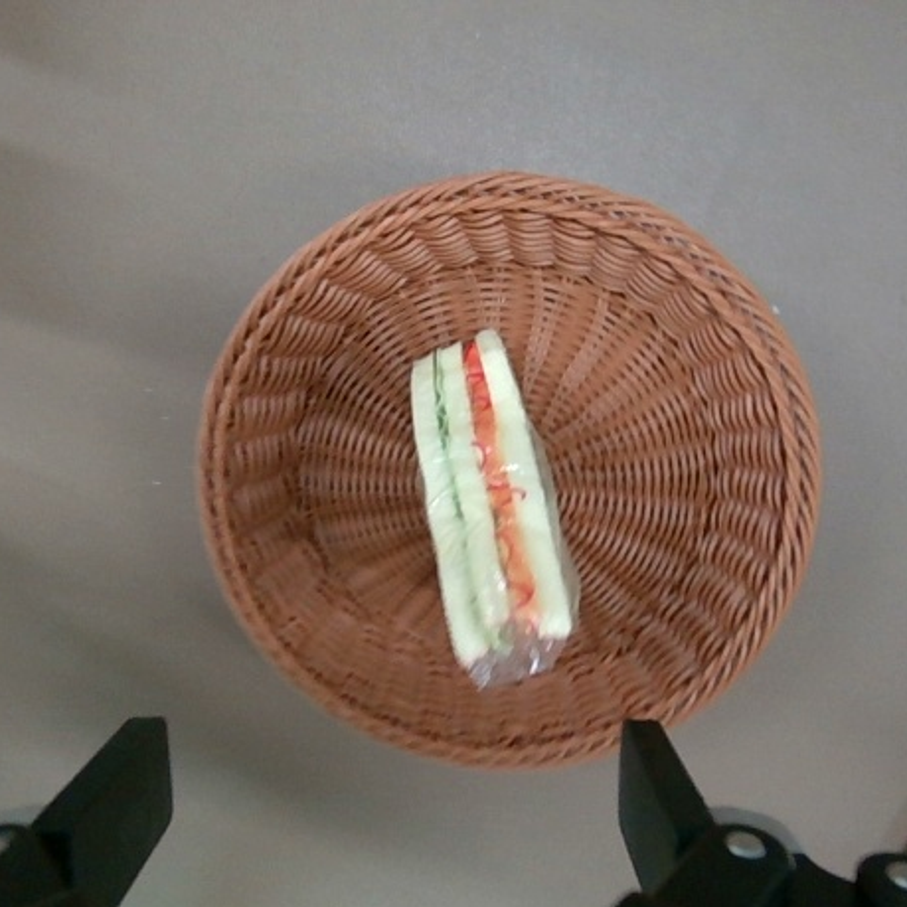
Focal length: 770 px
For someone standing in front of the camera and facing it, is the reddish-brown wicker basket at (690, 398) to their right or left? Left.
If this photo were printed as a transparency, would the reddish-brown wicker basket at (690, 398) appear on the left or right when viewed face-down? Left.
